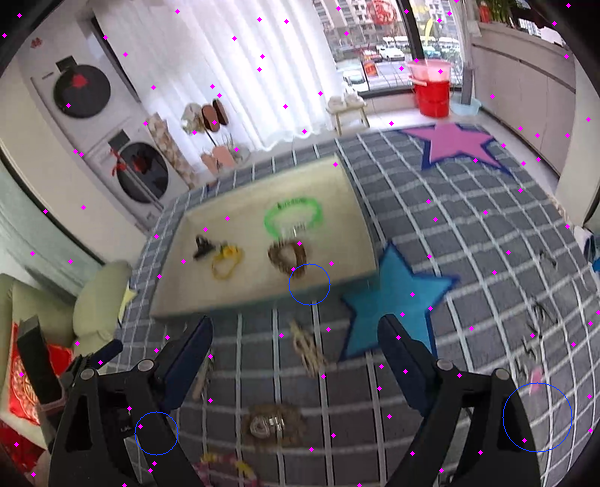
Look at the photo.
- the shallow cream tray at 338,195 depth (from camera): 0.304 meters
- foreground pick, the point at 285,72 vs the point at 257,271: the point at 257,271
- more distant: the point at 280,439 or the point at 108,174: the point at 108,174
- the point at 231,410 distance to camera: 0.184 meters
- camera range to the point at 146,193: 1.101 meters
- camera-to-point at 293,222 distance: 0.298 meters
